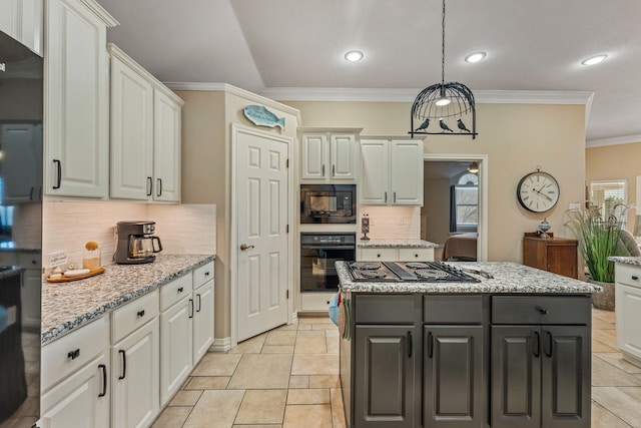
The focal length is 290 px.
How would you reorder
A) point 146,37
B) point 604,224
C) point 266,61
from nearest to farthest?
point 146,37
point 266,61
point 604,224

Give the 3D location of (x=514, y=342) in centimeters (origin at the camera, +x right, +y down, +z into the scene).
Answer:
(110, 73, 168)

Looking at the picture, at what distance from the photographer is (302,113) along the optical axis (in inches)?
159

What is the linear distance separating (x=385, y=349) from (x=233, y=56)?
295 cm

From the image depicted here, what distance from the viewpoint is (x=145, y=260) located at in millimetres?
2334

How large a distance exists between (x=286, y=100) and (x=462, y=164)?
5.27 m

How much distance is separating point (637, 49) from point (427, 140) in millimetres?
2166

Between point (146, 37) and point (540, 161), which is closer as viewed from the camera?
point (146, 37)

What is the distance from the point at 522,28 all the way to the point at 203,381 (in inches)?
162

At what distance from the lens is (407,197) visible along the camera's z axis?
12.6ft

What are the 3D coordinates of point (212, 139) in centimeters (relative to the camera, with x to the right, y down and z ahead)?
(-104, -71, 283)

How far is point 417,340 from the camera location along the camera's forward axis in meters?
1.68

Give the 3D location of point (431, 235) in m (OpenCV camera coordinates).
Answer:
(3.09, 0.59, 8.23)

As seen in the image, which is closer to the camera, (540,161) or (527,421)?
(527,421)

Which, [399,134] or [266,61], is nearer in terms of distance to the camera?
[266,61]

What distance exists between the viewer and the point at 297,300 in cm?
361

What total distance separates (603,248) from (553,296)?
131 inches

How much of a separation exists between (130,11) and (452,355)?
3.16m

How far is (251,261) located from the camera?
9.95 ft

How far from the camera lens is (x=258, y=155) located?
10.1 feet

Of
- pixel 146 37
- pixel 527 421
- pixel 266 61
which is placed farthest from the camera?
pixel 266 61

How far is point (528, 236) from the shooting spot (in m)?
4.14

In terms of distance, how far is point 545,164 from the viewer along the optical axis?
165 inches
